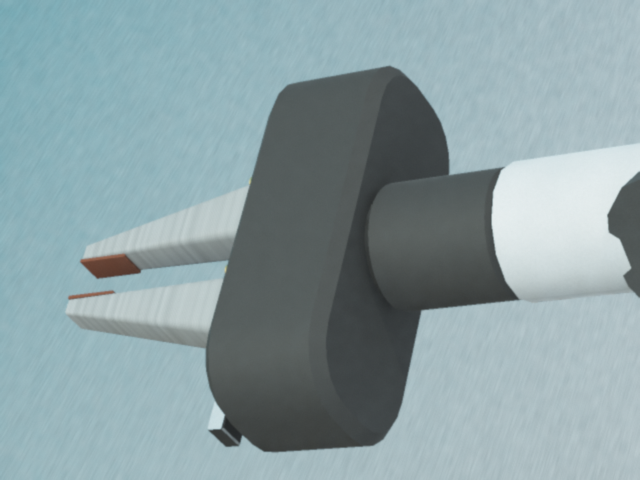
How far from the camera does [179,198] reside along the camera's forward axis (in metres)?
2.411

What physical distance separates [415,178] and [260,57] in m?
2.011

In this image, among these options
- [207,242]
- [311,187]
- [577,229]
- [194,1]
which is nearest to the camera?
[577,229]

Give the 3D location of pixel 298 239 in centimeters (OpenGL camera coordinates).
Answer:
(-0.7, 0.0, -58.0)

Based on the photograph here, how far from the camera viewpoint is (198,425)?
2.149 m

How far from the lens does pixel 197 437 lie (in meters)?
2.137

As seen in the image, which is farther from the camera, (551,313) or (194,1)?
(194,1)

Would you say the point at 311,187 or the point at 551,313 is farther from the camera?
the point at 551,313

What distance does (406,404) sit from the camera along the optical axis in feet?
7.136

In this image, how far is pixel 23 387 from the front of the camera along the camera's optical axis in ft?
7.170

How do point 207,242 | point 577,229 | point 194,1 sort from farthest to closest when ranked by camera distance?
point 194,1, point 207,242, point 577,229

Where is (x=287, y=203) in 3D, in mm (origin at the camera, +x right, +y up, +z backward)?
(-10, 11, -591)

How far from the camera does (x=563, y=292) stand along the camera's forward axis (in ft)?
1.835

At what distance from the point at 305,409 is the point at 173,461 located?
1569 mm

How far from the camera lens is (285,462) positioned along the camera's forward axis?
2113mm

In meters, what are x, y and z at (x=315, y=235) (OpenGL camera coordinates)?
(-0.001, 0.001, -0.577)

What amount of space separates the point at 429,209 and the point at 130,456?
1.584 metres

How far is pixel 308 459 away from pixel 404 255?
1.562 m

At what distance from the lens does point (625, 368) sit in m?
2.218

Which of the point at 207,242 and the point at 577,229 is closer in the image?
the point at 577,229

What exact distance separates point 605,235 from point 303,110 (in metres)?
0.120

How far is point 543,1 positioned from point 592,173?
219.9cm

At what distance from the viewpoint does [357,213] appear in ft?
1.908
